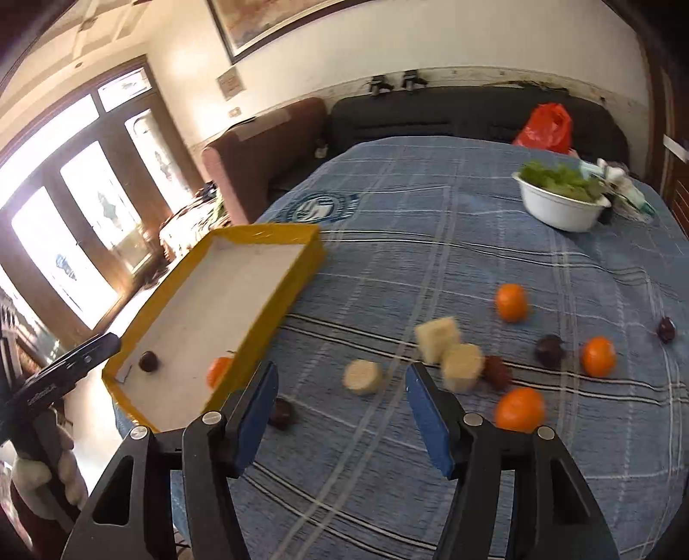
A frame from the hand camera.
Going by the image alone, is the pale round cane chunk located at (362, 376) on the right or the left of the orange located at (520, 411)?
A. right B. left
B.
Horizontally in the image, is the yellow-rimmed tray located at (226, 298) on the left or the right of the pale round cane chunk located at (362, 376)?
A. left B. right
A.
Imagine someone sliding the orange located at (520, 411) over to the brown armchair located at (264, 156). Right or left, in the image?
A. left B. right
A.
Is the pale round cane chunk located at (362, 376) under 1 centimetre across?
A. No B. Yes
A.
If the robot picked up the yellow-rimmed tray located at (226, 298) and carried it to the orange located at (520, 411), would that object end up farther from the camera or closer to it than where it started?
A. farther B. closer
B.
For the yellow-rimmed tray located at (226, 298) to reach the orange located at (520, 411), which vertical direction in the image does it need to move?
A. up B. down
B.
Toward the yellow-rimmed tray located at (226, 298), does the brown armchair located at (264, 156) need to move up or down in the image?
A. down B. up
A.
